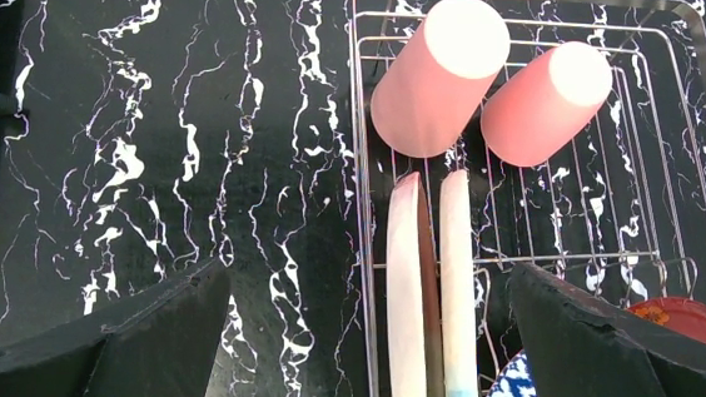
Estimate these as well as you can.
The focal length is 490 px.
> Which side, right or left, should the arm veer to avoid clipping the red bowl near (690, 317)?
left
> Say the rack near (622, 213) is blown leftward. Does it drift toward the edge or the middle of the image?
the middle
